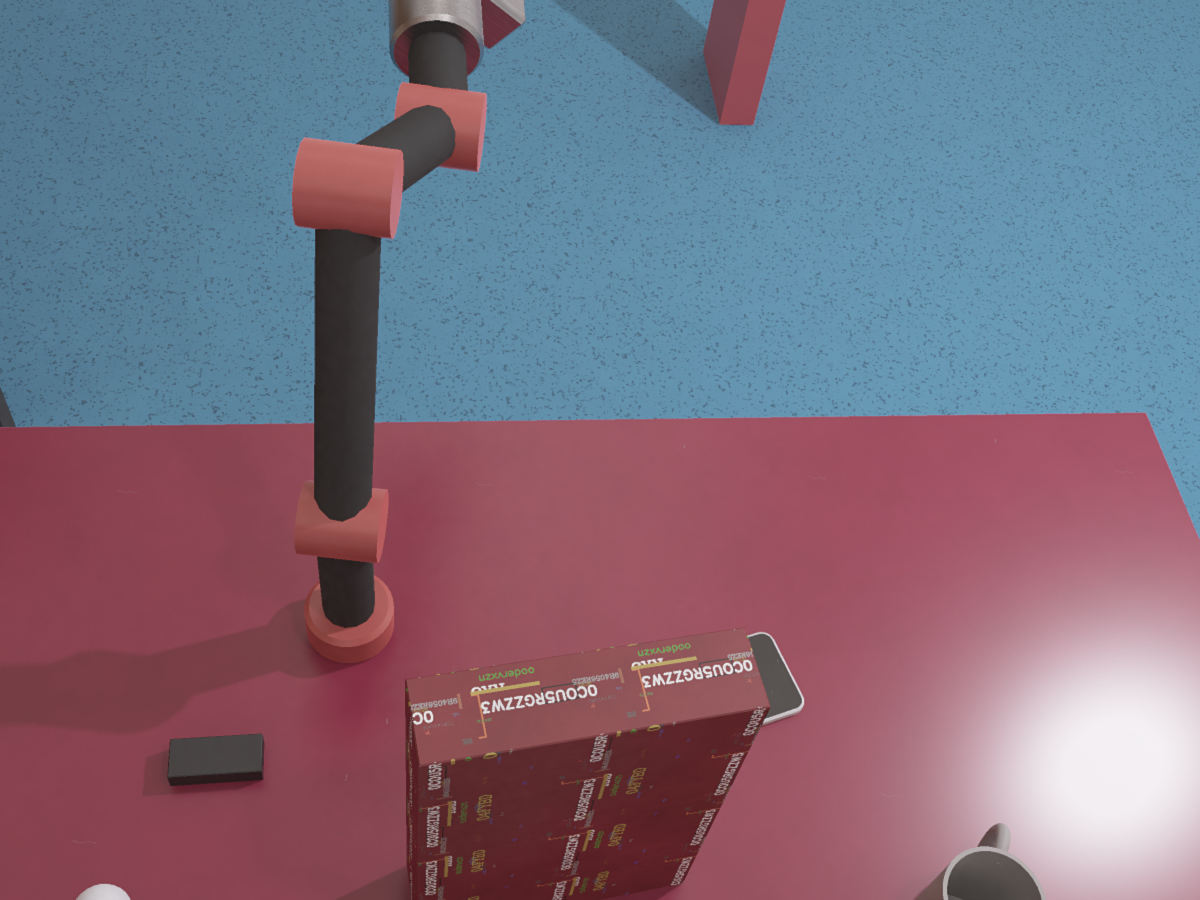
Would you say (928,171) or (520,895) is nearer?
(520,895)

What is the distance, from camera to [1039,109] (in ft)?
8.581

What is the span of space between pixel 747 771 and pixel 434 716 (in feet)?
1.302

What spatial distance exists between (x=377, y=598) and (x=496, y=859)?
27.3cm

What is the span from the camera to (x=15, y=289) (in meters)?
2.063

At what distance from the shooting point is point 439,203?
227.7 centimetres

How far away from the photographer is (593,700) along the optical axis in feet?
2.386

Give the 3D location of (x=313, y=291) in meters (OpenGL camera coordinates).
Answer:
(-0.456, 0.252, -2.129)

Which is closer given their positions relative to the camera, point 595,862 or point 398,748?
point 595,862

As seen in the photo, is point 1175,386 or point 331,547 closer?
point 331,547

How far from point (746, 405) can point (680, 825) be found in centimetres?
127.6

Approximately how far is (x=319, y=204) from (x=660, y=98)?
1.826 m

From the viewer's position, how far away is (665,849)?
35.53 inches

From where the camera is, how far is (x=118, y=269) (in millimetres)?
2110

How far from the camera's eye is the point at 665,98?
8.224 feet

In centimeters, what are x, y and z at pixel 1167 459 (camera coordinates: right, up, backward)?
(90.1, -1.5, -212.6)

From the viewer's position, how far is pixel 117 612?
105.4 centimetres
